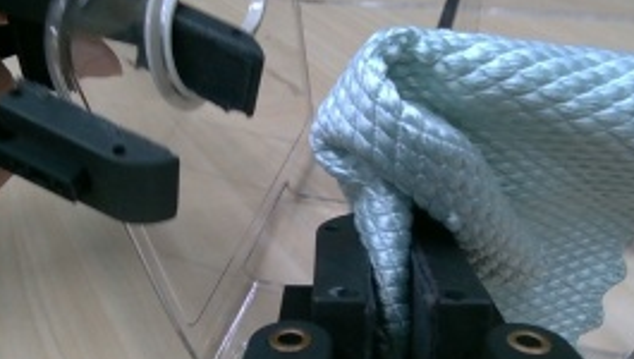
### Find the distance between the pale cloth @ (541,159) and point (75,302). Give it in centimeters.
21.7 centimetres

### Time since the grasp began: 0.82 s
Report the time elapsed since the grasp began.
0.82 s

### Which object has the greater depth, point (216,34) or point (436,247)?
point (216,34)

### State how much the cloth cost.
Can't tell from the photo.

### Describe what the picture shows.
A pale blue-green textured cloth is pinched between black gripper jaws, with another black two-pronged device at the upper left, over a light wood-grain surface.

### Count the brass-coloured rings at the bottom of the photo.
There are two brass-coloured rings.

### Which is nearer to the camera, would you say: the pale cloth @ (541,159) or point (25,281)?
the pale cloth @ (541,159)

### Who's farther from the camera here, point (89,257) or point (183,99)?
point (89,257)

